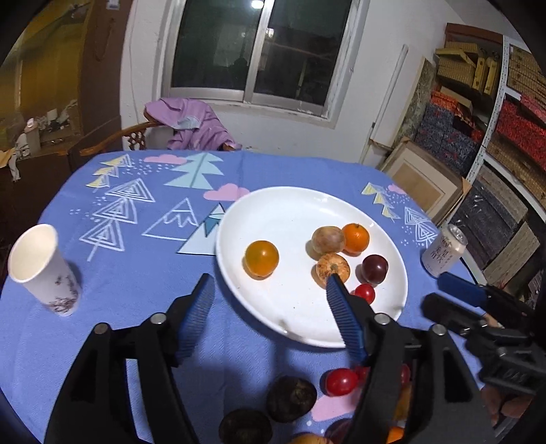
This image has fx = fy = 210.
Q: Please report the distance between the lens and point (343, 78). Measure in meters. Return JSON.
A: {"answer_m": 1.086}
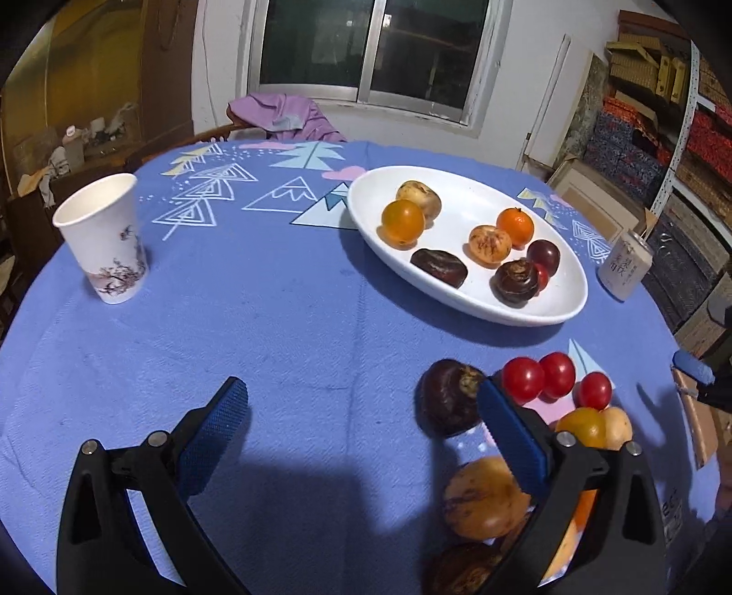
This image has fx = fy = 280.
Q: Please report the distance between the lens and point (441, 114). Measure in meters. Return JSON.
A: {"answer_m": 1.174}
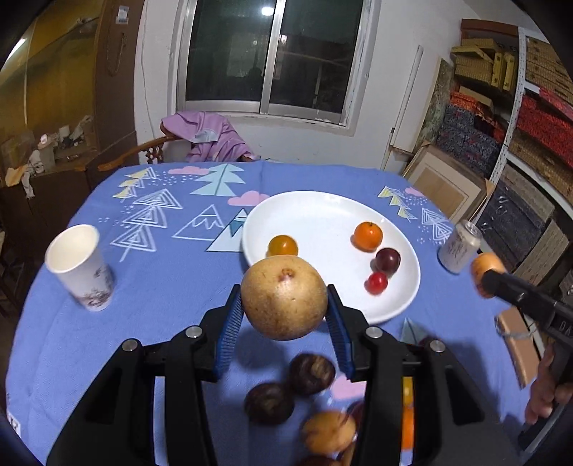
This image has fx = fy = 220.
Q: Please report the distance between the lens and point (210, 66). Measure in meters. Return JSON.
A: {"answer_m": 1.012}
